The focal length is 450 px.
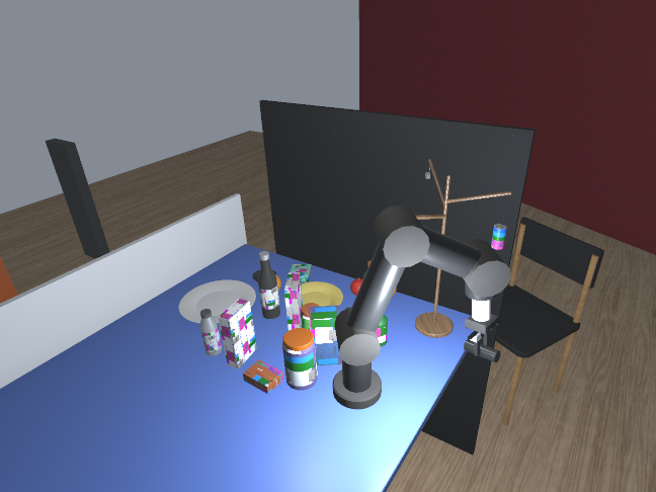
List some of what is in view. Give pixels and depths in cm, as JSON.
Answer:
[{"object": "bottle", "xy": [210, 333], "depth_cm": 129.7}, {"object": "jar", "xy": [300, 358], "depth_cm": 114.0}, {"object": "box", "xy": [238, 333], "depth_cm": 124.8}]

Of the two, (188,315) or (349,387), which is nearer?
(349,387)

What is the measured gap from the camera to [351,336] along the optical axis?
1030 mm

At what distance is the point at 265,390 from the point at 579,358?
210.0 centimetres

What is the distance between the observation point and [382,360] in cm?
128.7

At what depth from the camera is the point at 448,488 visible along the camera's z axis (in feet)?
6.16

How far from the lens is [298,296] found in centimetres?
133.5

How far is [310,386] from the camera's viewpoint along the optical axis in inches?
47.08

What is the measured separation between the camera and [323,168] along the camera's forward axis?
1.82 metres

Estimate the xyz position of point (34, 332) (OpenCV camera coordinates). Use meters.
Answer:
(-0.836, 0.248, 1.298)

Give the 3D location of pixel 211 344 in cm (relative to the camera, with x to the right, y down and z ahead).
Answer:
(-34.1, 28.9, 131.5)

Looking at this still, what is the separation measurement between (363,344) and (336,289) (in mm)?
556

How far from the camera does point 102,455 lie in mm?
1049

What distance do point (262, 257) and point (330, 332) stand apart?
1.088 ft

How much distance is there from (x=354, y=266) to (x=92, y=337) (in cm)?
101.8

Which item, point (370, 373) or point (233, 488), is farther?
point (370, 373)

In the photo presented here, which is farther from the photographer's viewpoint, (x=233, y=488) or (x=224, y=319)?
(x=224, y=319)

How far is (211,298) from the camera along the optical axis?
159.6 cm
